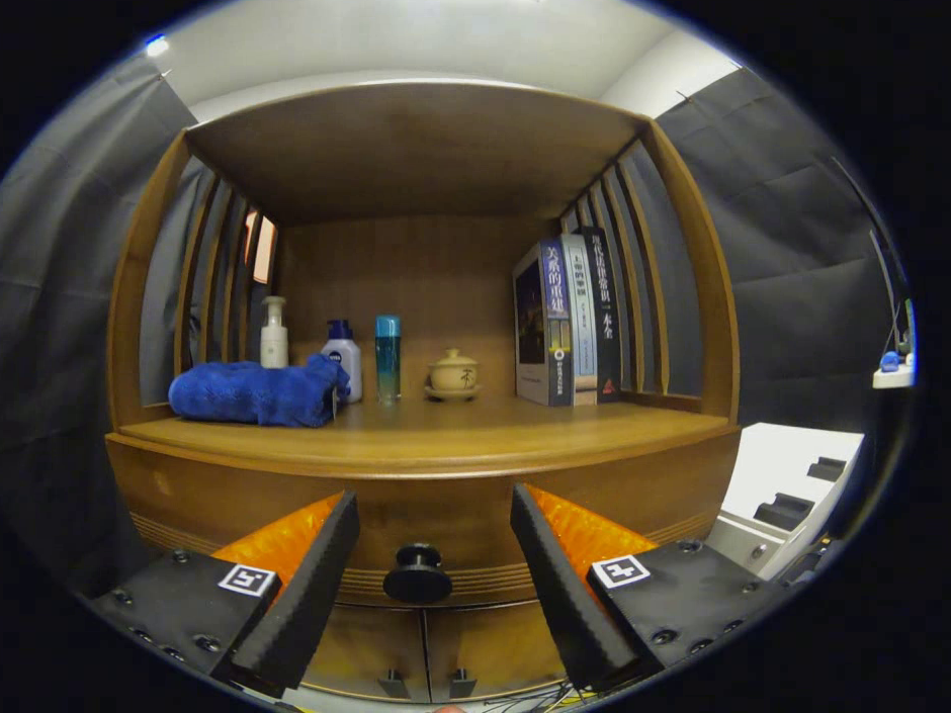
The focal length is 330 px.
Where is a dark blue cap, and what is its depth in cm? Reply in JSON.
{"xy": [339, 331], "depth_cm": 50.0}
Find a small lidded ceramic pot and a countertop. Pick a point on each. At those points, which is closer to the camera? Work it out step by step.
Small lidded ceramic pot: at (453, 374), depth ≈ 48.9 cm
Countertop: at (424, 435), depth ≈ 28.0 cm
Comparison: 28.0 < 48.9
Closer to the camera: countertop
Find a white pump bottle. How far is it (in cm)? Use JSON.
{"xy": [273, 334], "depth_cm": 48.3}
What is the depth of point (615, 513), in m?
0.20
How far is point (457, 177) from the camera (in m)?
0.43
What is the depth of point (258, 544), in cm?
8.7
